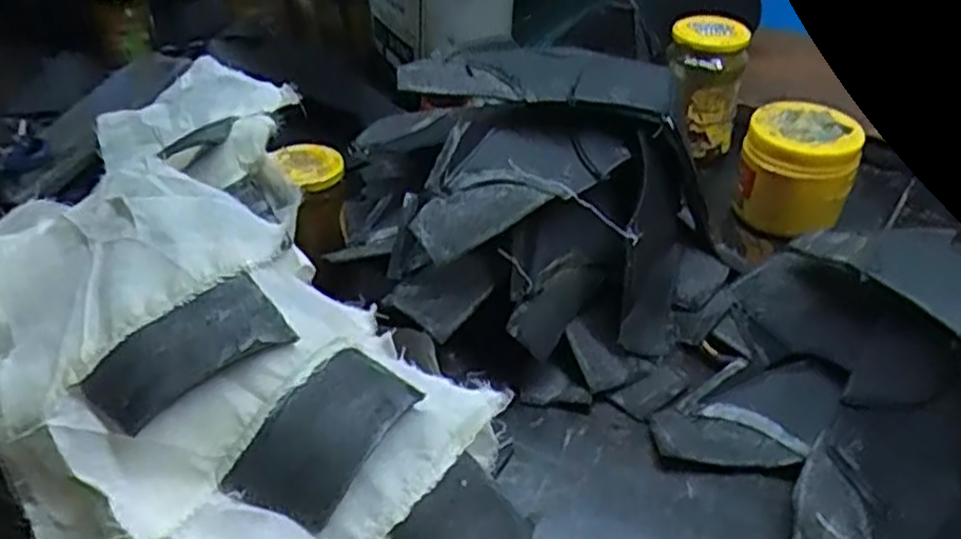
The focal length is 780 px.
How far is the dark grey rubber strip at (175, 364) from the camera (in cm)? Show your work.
Opposite edges: (94, 406), (272, 302)
Physical size ~ 11.7 cm
Apparent size = sqrt((272 - 94)**2 + (406 - 302)**2) = 206 px
Distance from the camera = focal length * physical size / apparent size = 780 * 11.7 / 206 = 44.3 cm
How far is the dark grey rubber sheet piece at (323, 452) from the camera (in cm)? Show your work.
Opposite edges: (377, 362), (264, 508)
Physical size ~ 10.0 cm
Apparent size = sqrt((377 - 264)**2 + (508 - 362)**2) = 185 px
Distance from the camera = focal length * physical size / apparent size = 780 * 10.0 / 185 = 42.2 cm
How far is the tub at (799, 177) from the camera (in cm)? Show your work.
Opposite edges: (796, 100), (796, 237)
Physical size ~ 12.1 cm
Apparent size = 237 - 100 = 137 px
Distance from the camera = focal length * physical size / apparent size = 780 * 12.1 / 137 = 68.9 cm
